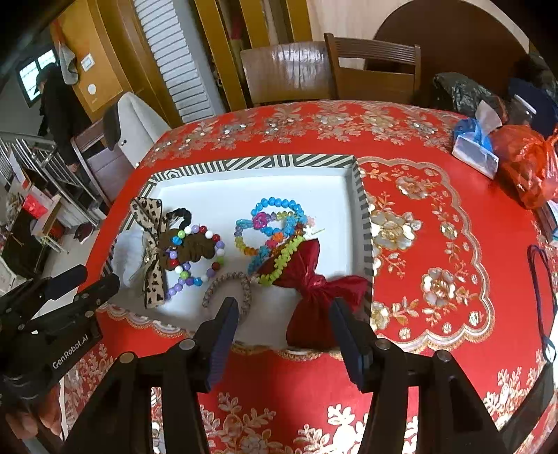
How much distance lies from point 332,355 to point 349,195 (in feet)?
0.615

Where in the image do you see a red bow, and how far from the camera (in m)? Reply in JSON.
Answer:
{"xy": [317, 293], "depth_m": 0.181}

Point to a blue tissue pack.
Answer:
(474, 147)

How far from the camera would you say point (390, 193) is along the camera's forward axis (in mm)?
254

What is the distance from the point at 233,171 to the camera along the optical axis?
0.294 meters

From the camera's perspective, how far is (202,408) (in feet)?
0.519

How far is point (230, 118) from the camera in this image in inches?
17.50

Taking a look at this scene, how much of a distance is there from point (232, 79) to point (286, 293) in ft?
3.191

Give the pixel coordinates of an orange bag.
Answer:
(527,168)

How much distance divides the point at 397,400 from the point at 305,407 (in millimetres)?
142

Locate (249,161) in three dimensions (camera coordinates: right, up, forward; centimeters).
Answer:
(-4.3, 11.7, 27.6)

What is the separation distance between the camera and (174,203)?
12.01 inches

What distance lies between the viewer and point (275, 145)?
13.56 inches

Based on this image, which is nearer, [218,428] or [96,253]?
[218,428]

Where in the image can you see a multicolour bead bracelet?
(199, 251)

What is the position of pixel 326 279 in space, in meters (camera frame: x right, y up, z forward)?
(0.044, -0.031, 0.207)

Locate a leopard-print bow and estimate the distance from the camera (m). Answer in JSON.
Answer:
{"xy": [152, 227], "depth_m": 0.229}

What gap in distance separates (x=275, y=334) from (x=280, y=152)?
0.277 metres

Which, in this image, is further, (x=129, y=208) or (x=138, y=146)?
(x=138, y=146)

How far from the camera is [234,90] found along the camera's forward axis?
2.542ft

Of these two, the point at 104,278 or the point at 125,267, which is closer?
the point at 104,278

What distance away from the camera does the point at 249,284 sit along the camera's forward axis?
0.216m

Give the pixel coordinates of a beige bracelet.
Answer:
(244,282)
